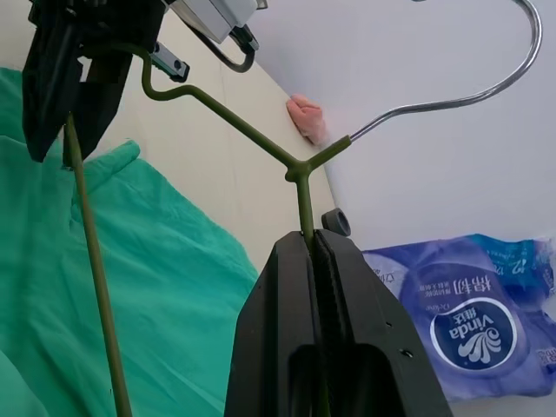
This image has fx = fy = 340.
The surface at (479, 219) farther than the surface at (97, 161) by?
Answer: 0.360 metres
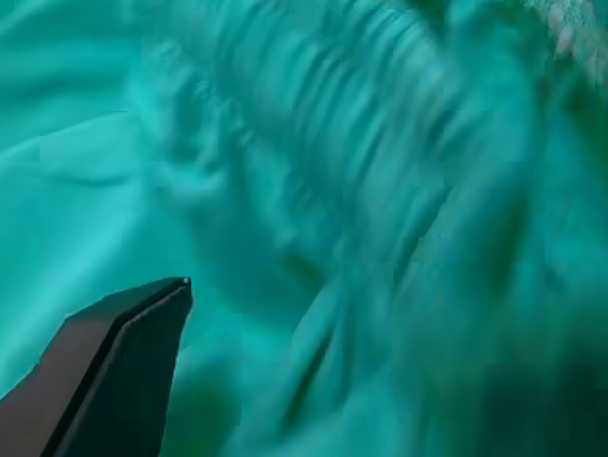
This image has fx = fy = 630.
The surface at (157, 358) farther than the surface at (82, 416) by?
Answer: 0.020 metres
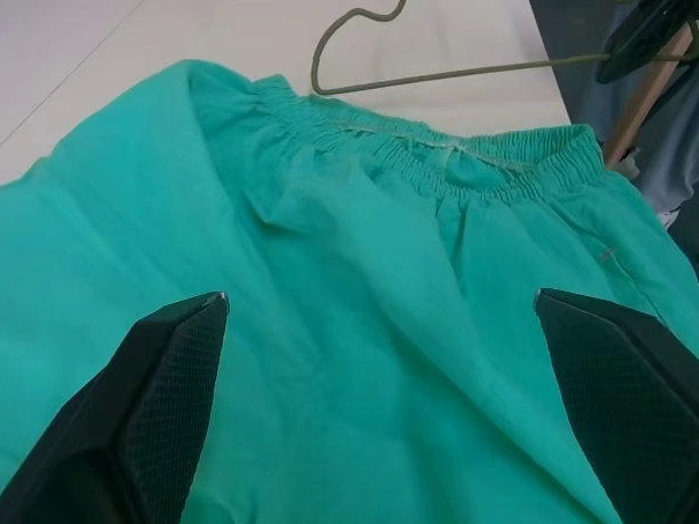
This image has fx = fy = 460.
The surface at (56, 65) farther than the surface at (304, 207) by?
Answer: 0.143 metres
